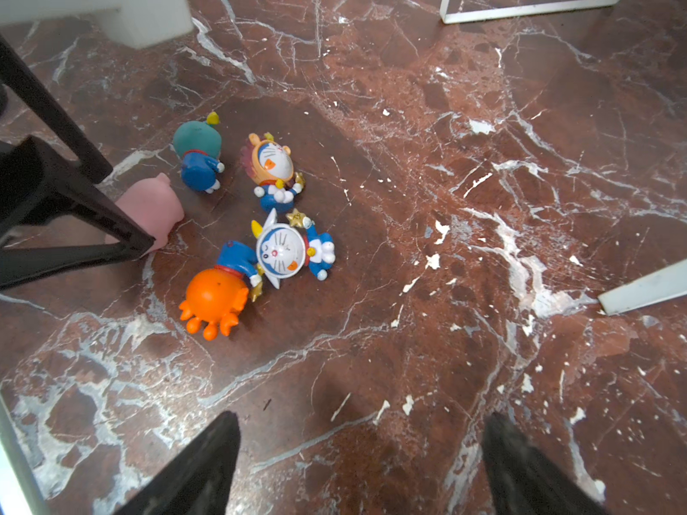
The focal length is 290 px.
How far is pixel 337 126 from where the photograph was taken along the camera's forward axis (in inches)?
9.15

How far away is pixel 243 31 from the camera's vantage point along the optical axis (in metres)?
0.280

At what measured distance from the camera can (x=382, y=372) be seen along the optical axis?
159 millimetres

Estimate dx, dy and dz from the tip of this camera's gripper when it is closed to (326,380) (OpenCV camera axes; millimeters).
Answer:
(-12, 11, 64)

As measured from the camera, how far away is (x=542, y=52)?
272 mm

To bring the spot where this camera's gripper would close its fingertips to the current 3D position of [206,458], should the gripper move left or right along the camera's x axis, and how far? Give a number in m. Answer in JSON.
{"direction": "left", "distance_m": 0.039}

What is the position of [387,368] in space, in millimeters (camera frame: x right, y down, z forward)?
(25, 58, 160)

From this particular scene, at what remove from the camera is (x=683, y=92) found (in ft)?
0.823

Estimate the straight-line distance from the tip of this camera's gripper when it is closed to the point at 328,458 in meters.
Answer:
0.066

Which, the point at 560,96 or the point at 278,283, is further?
the point at 560,96

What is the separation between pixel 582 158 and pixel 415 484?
0.247 meters

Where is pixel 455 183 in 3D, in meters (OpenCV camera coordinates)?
(0.083, -0.051, 0.210)

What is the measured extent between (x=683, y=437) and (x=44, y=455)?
1.064 ft

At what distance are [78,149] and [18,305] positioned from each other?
0.299ft

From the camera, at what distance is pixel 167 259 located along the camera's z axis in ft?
0.612

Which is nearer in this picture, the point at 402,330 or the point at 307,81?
the point at 402,330

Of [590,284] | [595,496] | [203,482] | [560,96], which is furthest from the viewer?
[560,96]

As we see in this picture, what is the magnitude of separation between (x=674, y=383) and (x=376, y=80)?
28.3 cm

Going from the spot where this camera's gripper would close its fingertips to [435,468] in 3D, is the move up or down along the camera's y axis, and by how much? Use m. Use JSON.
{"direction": "down", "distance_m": 0.047}

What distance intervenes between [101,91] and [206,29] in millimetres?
106

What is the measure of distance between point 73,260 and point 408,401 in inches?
6.93

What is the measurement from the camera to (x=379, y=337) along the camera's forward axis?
16.7 cm

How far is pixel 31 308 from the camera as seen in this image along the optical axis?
17.5cm

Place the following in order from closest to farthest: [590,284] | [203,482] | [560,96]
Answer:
1. [203,482]
2. [590,284]
3. [560,96]

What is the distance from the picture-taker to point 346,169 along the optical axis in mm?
216

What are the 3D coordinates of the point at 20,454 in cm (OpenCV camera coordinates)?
(-15.5, 8.9, 14.6)

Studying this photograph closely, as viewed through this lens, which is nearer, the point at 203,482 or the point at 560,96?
the point at 203,482
